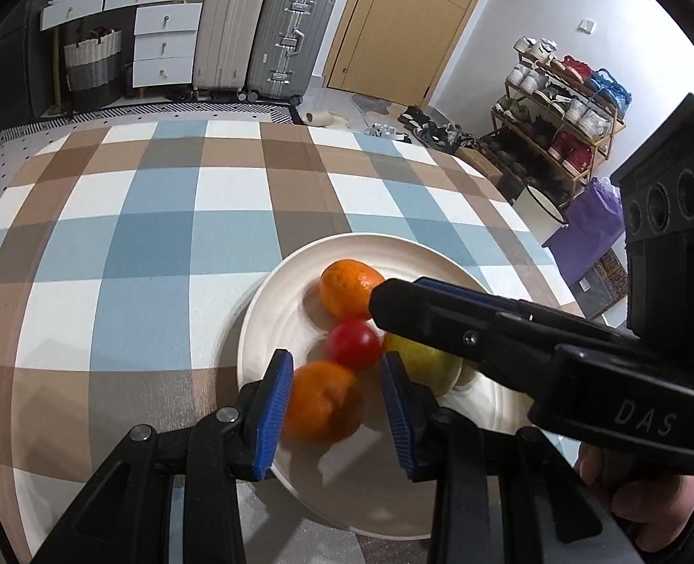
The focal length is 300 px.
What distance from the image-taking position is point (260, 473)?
0.214 ft

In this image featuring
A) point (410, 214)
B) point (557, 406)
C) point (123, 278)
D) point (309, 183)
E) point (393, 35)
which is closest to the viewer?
point (557, 406)

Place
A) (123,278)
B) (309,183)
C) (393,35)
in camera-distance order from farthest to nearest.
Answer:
(393,35) > (309,183) > (123,278)

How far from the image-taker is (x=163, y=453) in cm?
6.1

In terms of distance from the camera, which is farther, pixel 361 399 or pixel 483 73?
pixel 483 73

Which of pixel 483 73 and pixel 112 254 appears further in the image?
pixel 483 73

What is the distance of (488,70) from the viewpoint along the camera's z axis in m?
1.57

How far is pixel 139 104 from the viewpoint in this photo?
108.3cm

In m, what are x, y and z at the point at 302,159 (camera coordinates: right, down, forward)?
(-0.048, -0.132, 0.300)

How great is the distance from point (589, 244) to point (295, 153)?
4.363 ft

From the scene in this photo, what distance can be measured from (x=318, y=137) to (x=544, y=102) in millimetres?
1399

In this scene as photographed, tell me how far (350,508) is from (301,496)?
32 mm

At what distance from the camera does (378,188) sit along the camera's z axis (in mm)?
311

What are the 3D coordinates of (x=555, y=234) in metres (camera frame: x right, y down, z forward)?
(0.961, -0.219, 1.115)

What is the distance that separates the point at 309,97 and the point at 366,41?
667 mm

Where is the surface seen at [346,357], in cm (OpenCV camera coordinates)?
(0.0, 3.8, 14.7)

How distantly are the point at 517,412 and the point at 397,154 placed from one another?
34.7cm

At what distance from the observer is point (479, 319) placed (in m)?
0.09

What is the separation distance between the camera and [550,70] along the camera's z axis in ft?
3.16

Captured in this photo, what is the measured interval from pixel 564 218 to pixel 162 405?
149.1 centimetres

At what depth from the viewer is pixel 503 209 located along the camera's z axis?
0.41 metres

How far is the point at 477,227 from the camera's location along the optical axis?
0.34 metres

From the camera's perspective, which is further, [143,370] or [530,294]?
[530,294]
